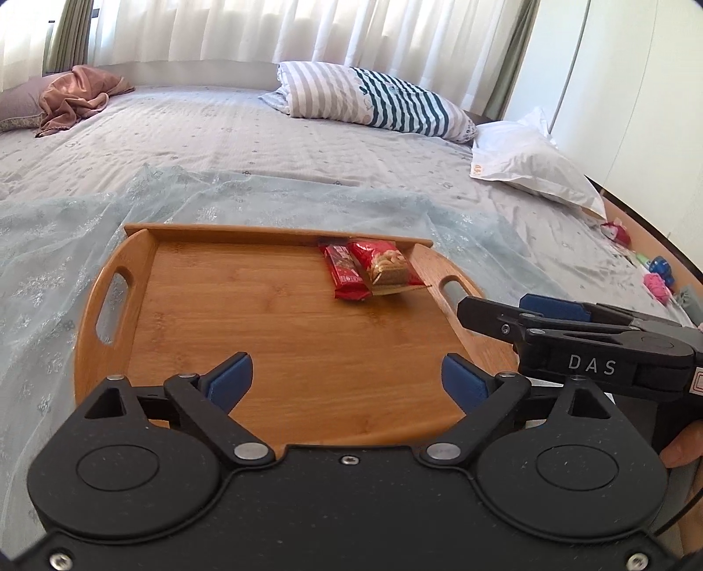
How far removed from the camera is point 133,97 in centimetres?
94.4

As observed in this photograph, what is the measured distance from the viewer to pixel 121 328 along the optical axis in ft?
0.680

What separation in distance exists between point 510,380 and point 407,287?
0.233 meters

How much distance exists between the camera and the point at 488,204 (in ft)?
2.383

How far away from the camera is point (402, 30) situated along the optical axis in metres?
1.302

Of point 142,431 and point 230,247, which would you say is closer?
point 142,431

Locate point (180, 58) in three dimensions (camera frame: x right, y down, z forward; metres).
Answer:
(-0.791, -1.014, 1.118)

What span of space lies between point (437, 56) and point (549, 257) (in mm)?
1409

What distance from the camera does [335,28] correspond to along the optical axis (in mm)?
1234

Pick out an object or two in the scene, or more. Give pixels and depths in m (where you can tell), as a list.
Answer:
- pink cloth (78, 91)
- wooden tray (246, 334): 0.252 m
- red nut packet (386, 268): 0.320 m
- red snack bar (345, 272): 0.325 m
- striped pillow (373, 103): 1.115 m
- pale blue lace cloth (65, 228)

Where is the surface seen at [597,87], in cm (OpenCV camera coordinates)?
(107.4, -83.1, 94.3)

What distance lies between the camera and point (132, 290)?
9.44 inches

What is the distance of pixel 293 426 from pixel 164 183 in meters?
0.352

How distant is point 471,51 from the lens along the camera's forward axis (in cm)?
142.8

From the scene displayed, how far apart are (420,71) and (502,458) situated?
1.848 m

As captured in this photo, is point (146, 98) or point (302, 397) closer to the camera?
point (302, 397)

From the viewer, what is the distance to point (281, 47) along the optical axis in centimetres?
123.2

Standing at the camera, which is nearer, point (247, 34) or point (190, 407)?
point (190, 407)
